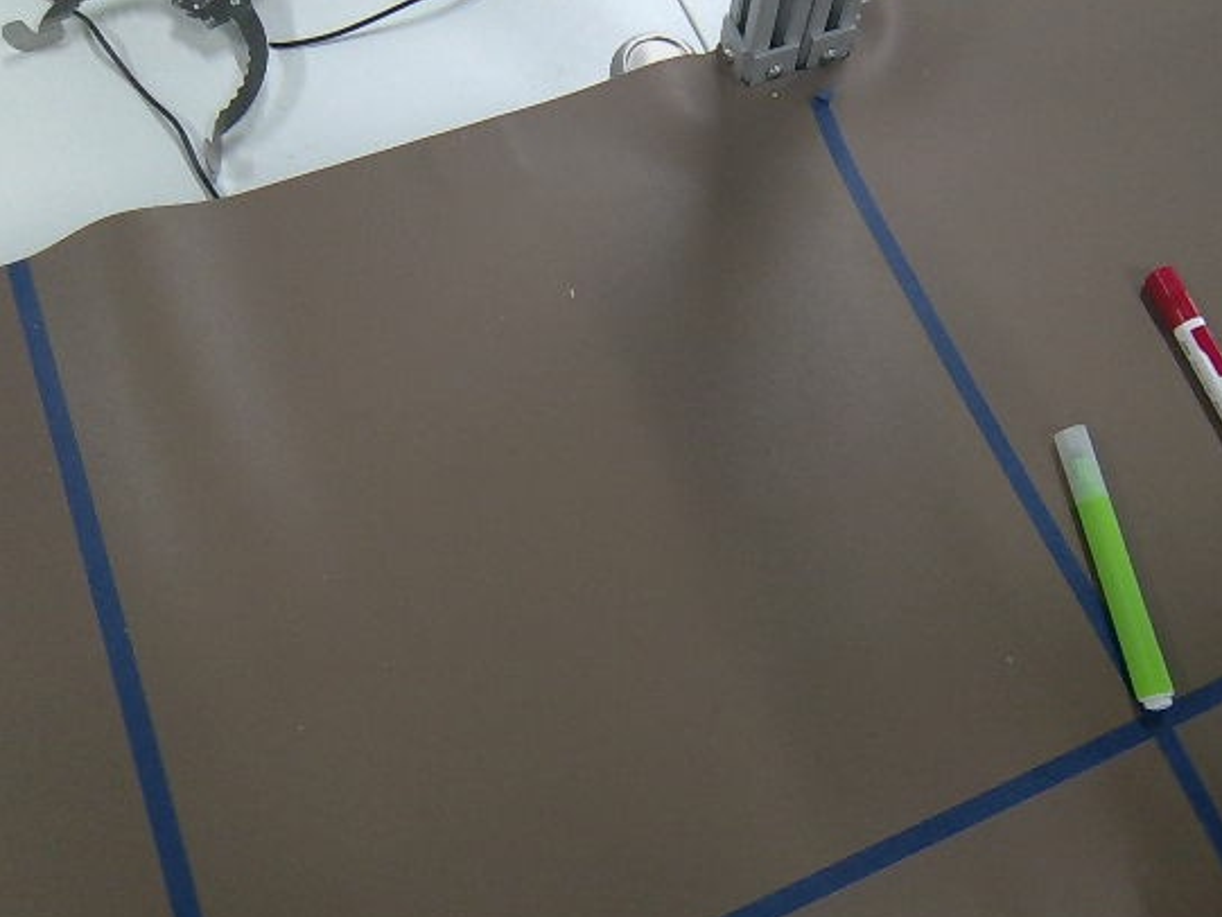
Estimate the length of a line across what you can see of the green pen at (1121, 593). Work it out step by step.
Actual size ≈ 13.3 cm
Endpoints: (1066, 429), (1159, 707)
Size in pixels = sqrt((1159 - 1066)^2 + (707 - 429)^2) = 293 px
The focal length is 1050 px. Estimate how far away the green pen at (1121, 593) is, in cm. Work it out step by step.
Depth = focal length * actual size / size in pixels = 1050 * 13.3 / 293 = 47.7 cm
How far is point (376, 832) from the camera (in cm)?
42.4
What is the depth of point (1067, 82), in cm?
58.4
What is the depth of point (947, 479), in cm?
49.7
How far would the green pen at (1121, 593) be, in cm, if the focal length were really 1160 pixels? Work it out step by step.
Depth = focal length * actual size / size in pixels = 1160 * 13.3 / 293 = 52.7 cm
